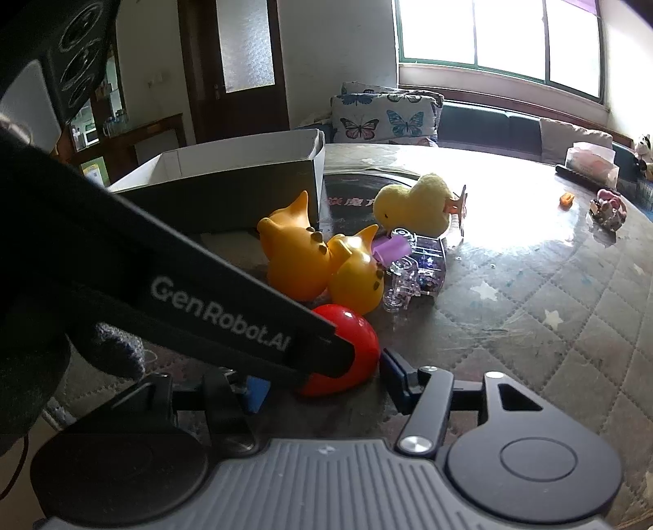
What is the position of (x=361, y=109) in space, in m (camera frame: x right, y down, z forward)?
(0.187, -1.027, 1.554)

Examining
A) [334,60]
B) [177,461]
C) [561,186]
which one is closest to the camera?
[177,461]

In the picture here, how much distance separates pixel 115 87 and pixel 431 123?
304.7 centimetres

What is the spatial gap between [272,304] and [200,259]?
0.92 inches

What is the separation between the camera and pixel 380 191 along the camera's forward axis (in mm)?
297

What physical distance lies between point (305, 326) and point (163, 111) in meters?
3.01

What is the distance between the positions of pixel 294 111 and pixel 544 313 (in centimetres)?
226.2

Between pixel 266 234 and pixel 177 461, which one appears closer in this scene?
pixel 177 461

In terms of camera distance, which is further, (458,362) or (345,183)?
(345,183)

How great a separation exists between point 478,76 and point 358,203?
1.99 meters

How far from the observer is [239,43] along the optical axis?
188.3cm

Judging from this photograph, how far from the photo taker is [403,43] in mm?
1921

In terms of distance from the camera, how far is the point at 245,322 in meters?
0.07

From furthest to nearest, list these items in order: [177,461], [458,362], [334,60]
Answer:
[334,60] > [458,362] > [177,461]

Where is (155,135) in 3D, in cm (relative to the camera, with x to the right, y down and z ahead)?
(-161.3, -138.9, 222.5)

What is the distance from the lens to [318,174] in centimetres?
31.1

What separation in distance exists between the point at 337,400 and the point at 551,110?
7.503 feet

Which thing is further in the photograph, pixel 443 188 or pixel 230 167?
pixel 230 167

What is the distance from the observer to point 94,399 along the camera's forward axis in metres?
0.16

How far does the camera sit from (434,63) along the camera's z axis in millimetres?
1944

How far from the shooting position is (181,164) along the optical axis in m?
0.46

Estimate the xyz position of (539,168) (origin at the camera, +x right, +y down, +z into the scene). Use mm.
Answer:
(461, -257, 513)

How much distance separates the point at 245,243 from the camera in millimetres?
310
